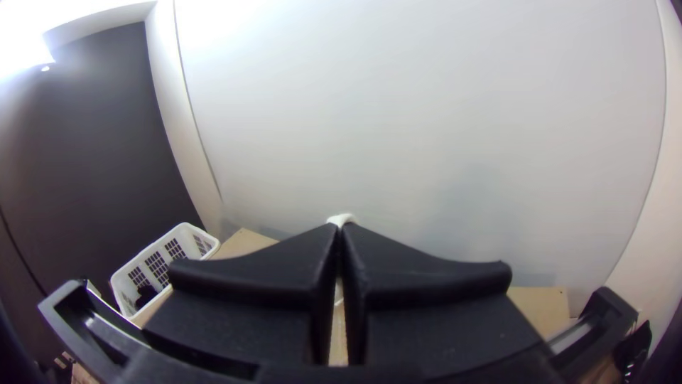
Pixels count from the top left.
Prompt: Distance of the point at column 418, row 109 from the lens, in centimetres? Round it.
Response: 56

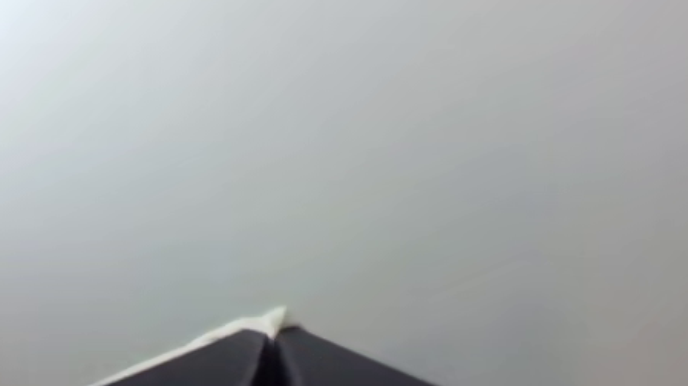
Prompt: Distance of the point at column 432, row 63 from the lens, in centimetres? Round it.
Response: 58

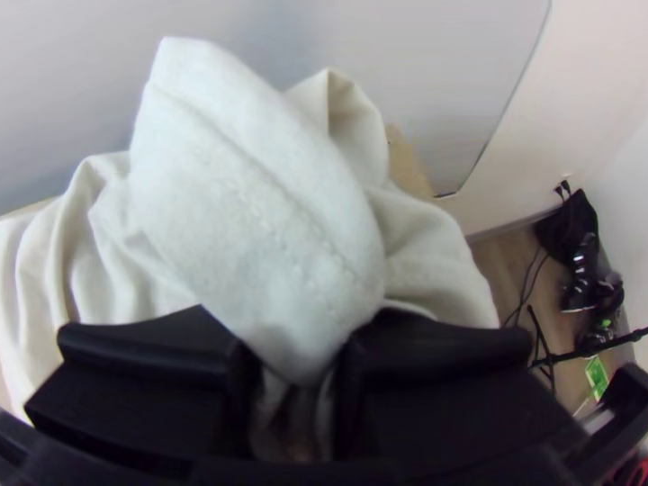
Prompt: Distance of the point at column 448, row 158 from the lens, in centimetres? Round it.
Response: 53

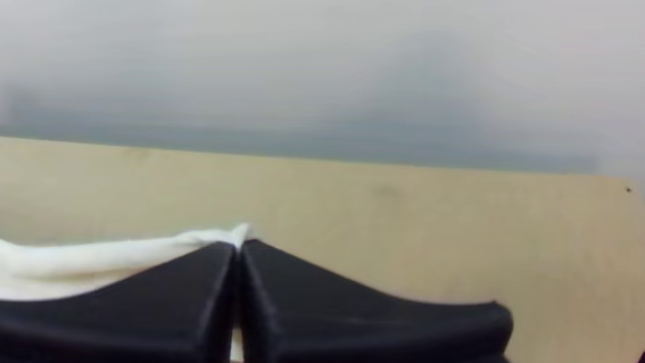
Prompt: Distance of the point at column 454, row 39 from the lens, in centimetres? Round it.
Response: 42

